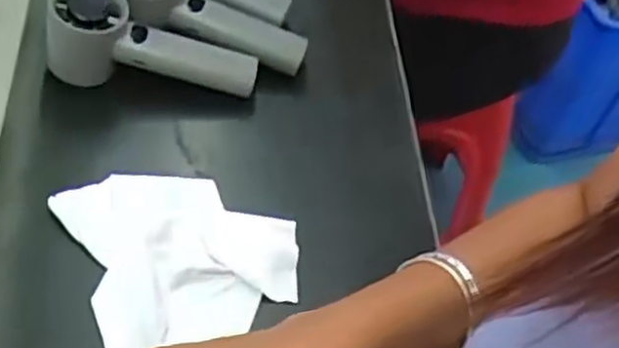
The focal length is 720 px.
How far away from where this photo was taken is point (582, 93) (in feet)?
5.023

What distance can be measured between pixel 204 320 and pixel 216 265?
36mm

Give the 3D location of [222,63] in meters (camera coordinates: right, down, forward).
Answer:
(-0.068, -0.082, 0.563)

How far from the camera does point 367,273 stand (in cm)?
60.3

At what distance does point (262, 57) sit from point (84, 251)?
0.218 metres

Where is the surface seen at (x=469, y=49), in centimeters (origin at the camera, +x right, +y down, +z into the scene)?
(18.4, -14.4, 95.5)

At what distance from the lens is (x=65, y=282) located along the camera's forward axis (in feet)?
1.439

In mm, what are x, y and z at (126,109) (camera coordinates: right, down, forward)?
(-139, -49, 543)

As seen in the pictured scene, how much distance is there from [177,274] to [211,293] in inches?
0.99

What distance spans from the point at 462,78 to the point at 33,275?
0.682 m

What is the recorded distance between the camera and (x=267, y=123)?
57.9 centimetres

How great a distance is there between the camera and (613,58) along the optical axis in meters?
1.503

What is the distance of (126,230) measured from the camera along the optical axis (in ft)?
1.500

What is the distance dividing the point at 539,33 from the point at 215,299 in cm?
69.0

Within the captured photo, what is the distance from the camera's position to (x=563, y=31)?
1033 millimetres

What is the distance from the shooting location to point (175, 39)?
1.807ft

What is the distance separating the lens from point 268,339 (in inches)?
13.39

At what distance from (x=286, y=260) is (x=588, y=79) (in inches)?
46.72
